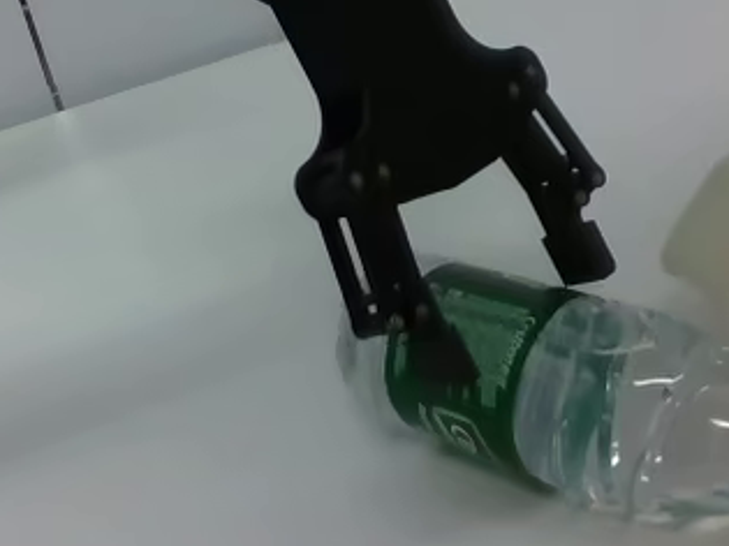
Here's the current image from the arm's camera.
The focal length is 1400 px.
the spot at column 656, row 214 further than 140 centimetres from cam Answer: no
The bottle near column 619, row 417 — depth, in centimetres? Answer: The estimated depth of the bottle near column 619, row 417 from the camera is 40.5 centimetres.
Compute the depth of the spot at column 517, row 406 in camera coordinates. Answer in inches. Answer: The range from the camera to the spot at column 517, row 406 is 16.7 inches.
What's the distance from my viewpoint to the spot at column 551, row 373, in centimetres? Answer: The camera is separated from the spot at column 551, row 373 by 42.1 centimetres.
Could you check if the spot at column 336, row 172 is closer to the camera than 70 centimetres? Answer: yes
